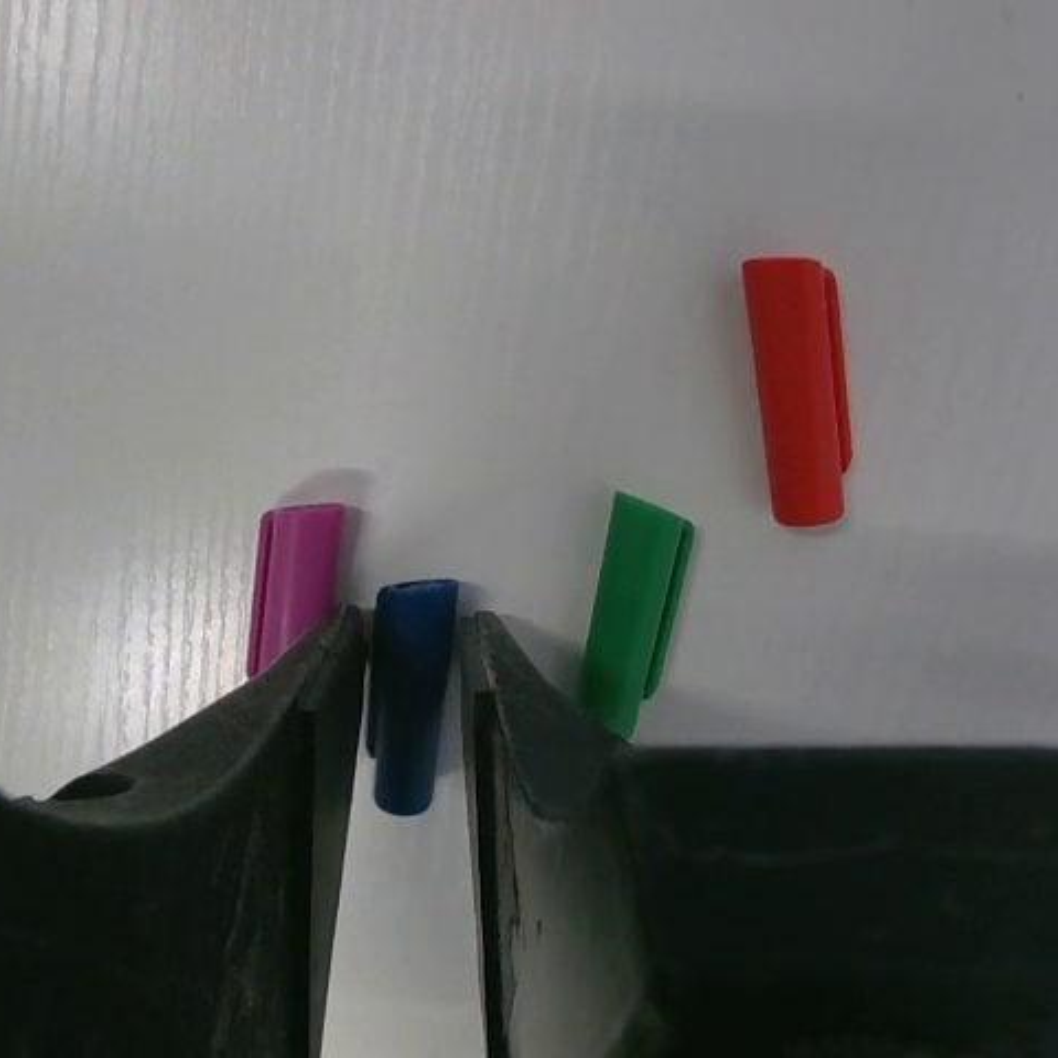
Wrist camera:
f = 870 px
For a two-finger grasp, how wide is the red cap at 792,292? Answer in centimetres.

1.4 cm

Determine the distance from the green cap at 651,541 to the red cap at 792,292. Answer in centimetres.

4.3 cm

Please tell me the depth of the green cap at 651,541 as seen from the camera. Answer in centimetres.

13.7 cm

